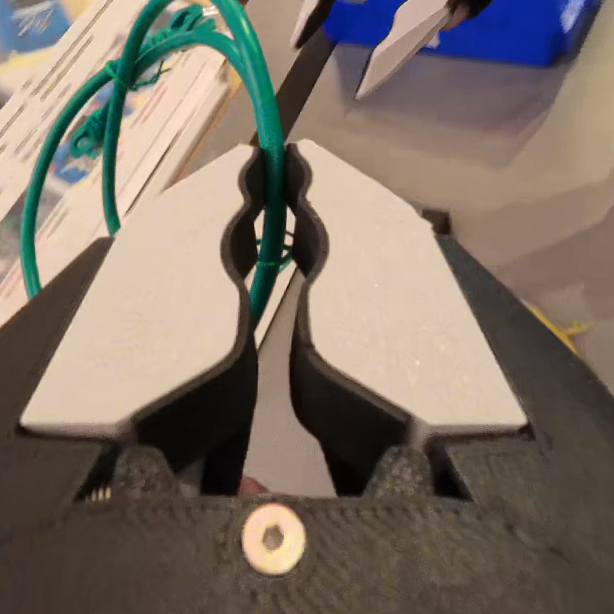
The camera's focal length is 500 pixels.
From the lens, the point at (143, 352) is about 7 cm away.
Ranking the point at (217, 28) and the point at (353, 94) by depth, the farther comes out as the point at (353, 94).
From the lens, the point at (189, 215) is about 10 cm away.
